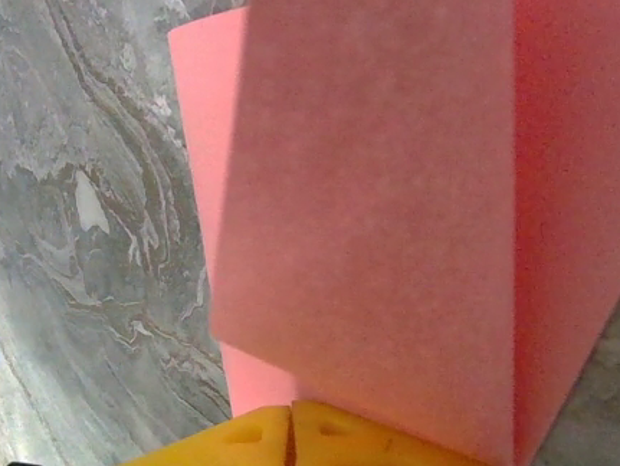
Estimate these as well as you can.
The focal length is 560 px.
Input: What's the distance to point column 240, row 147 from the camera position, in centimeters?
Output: 8.7
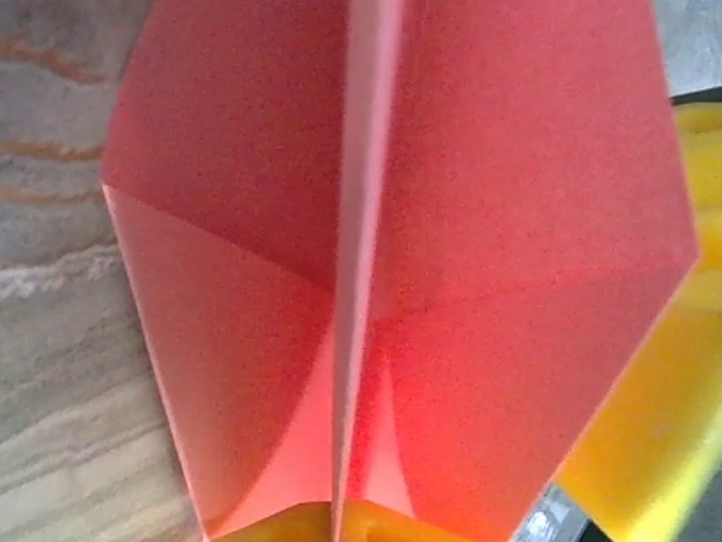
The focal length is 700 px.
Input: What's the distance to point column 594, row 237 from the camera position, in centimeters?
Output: 6.4
